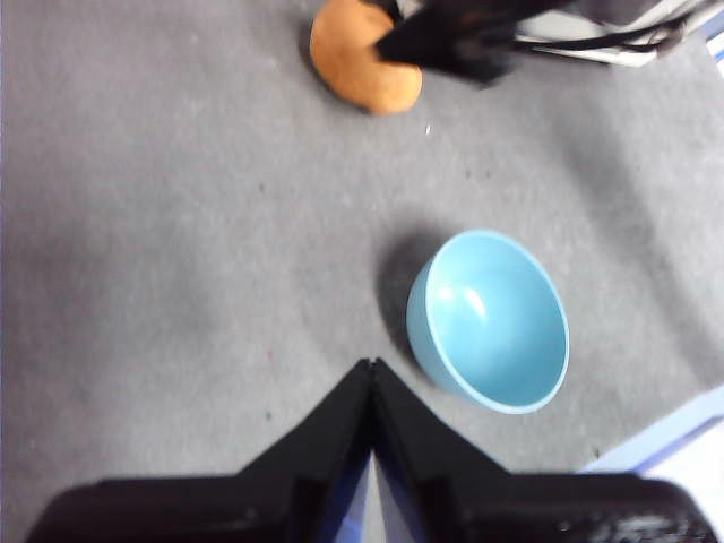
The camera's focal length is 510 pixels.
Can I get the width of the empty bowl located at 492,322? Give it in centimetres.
11.6 centimetres

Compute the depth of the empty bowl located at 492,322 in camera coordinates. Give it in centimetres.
38.4 centimetres

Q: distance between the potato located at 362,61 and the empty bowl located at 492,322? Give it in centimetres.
21.3 centimetres

